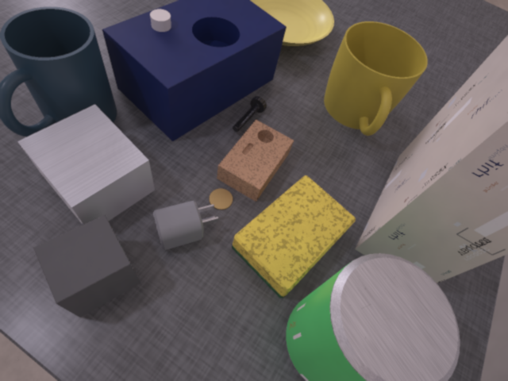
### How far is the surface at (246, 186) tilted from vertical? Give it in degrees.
1°.

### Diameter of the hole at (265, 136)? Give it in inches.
0.7 inches.

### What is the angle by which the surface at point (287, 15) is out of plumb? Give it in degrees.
89°.

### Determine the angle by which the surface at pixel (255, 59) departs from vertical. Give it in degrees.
0°.

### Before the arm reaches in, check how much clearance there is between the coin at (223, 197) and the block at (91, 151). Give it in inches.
2.0 inches.

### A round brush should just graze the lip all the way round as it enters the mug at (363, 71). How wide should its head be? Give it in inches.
3.4 inches.

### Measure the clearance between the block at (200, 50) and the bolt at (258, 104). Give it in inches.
0.6 inches.

